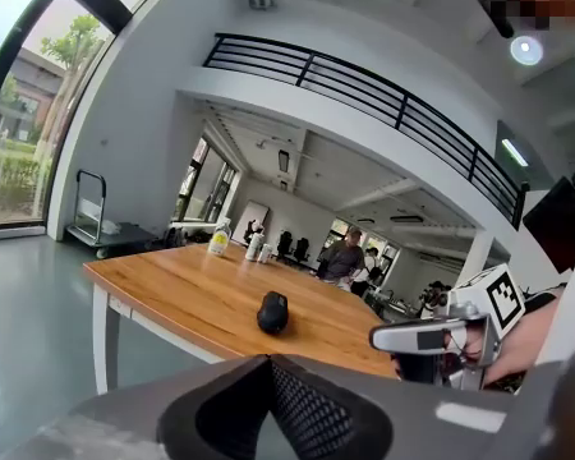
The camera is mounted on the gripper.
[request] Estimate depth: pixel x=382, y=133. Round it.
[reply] 235 centimeters
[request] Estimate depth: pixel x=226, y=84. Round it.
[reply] 243 centimeters
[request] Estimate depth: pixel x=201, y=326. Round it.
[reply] 30 centimeters
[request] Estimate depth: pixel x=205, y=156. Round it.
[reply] 437 centimeters
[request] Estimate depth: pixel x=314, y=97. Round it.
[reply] 239 centimeters
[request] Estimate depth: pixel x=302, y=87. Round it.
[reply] 257 centimeters
